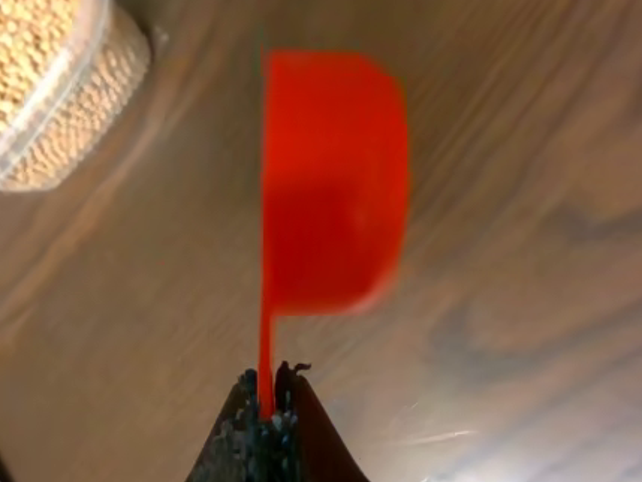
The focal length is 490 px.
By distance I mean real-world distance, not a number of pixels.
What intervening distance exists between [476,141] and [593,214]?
2.22 inches

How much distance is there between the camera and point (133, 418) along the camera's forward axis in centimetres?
27.2

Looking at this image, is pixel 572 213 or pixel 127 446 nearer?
pixel 572 213

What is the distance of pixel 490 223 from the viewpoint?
227 mm

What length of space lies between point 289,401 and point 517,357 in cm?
16.3

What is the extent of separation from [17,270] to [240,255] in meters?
0.17

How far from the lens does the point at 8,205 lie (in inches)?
12.43

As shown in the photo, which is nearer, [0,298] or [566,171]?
[566,171]

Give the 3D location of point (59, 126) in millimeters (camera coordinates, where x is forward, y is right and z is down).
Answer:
(254, -145, -64)

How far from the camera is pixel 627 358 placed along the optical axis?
8.20 inches

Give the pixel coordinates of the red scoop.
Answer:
[331,183]

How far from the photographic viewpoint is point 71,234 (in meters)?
0.30

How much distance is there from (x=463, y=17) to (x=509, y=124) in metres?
0.06

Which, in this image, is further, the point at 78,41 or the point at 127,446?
the point at 127,446

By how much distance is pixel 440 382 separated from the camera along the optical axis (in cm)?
22.7

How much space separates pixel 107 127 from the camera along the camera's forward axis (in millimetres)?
287

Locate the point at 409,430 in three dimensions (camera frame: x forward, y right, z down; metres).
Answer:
(0.229, 0.040, 0.087)

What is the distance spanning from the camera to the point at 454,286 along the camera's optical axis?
0.23 metres
